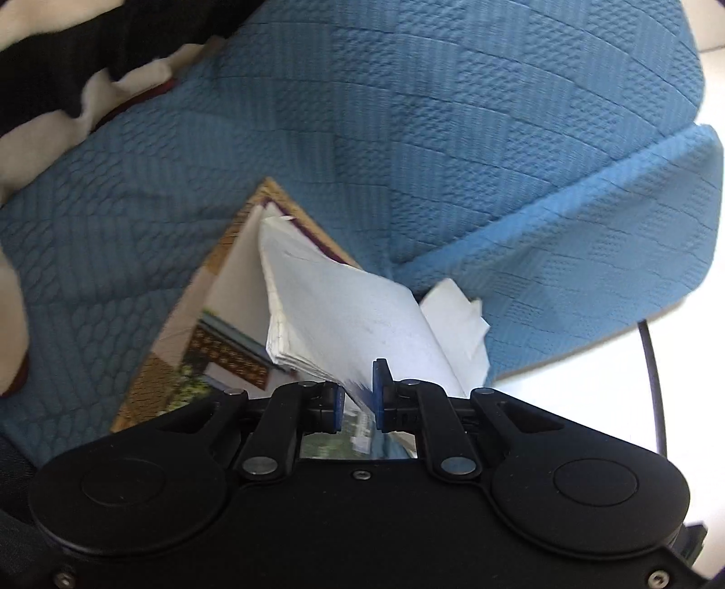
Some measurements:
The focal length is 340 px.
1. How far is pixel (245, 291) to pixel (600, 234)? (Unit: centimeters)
About 40.6 centimeters, straight-line.
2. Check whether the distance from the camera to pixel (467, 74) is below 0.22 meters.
Nope
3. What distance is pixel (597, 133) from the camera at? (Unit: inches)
Somewhere near 11.0 inches.
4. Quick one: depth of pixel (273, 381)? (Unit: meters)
Estimated at 0.216 meters.
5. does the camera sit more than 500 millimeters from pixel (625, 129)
Nope
